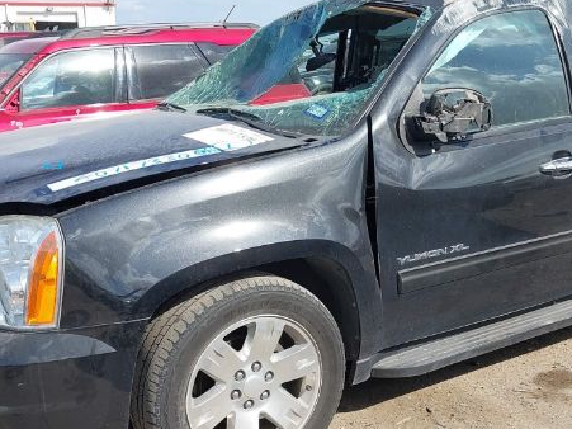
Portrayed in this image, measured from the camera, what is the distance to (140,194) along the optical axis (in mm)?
3260

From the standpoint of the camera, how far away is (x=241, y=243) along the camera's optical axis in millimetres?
3307

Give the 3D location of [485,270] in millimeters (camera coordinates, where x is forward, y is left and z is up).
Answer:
(3941, -865, -244)

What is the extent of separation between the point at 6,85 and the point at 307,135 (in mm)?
4521

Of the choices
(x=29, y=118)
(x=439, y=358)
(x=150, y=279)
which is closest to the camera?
(x=150, y=279)

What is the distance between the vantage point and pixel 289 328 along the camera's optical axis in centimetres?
347

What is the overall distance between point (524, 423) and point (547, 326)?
0.48 m

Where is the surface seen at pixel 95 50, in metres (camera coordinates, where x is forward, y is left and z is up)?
(7.76, 1.54, 1.33)

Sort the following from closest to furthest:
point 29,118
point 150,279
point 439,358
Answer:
point 150,279
point 439,358
point 29,118

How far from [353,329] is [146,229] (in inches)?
38.9

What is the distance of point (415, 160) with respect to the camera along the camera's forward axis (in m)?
3.72

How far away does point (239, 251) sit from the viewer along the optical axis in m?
3.30

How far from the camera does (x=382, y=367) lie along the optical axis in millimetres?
3764

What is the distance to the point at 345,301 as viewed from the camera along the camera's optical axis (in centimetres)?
366

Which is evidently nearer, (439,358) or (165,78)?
(439,358)

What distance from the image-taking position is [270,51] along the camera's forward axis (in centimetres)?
465

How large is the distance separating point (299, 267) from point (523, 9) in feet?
5.26

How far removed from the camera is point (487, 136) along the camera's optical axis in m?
3.90

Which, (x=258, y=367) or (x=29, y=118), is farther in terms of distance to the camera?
(x=29, y=118)

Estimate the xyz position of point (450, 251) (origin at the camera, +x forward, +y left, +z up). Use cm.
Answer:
(382, -69, -16)

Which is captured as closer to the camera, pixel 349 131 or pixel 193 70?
pixel 349 131

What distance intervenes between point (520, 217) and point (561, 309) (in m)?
0.62

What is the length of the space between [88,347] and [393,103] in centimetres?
153
